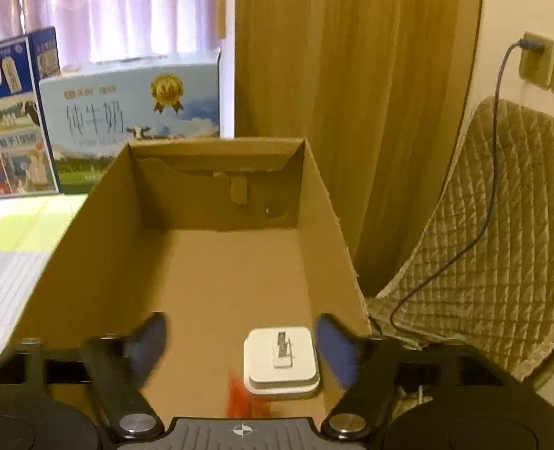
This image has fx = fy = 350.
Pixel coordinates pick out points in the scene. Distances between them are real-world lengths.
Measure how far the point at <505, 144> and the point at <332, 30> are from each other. 35.5cm
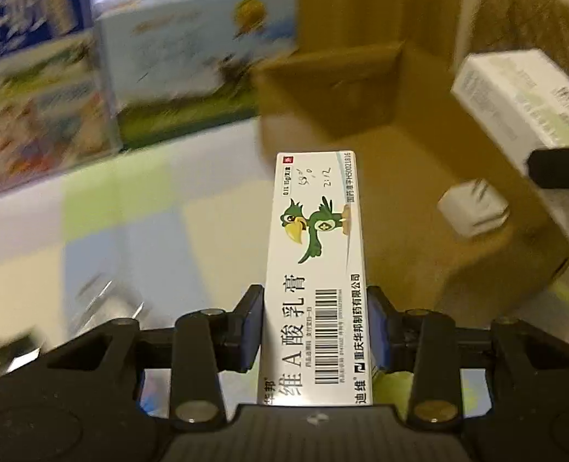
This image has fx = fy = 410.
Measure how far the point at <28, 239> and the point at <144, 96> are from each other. 23.5cm
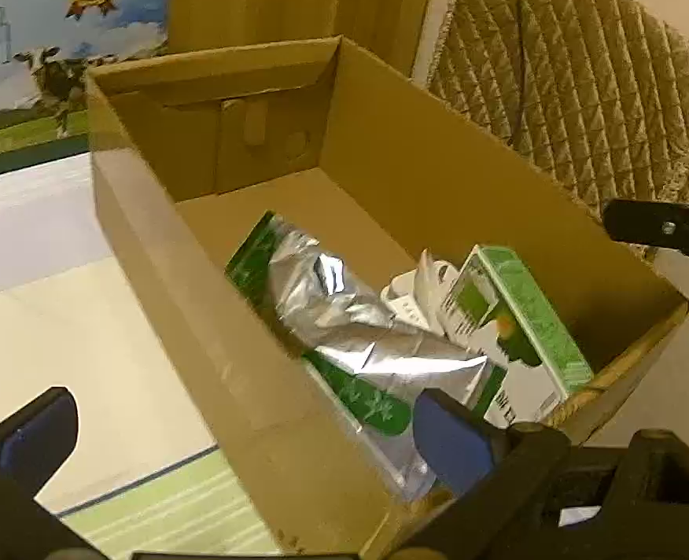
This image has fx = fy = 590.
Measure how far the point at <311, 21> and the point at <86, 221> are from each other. 46.1cm
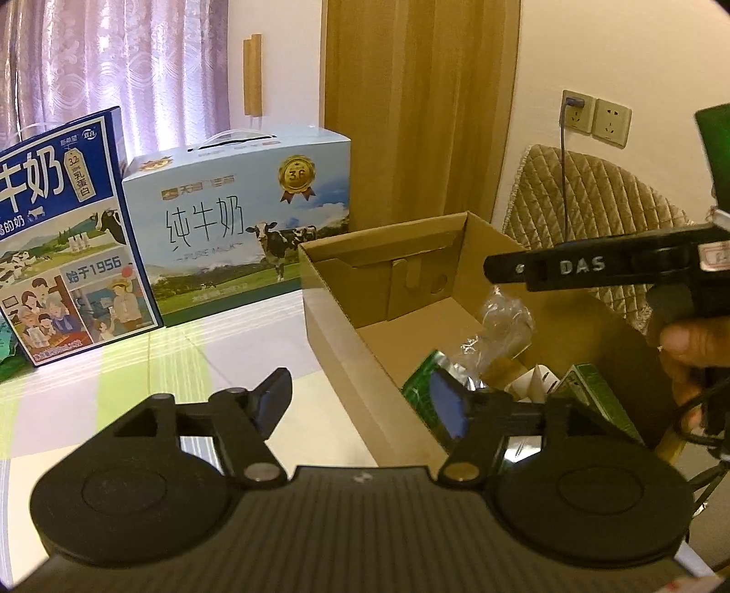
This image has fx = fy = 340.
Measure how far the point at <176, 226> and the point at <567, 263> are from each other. 35.9cm
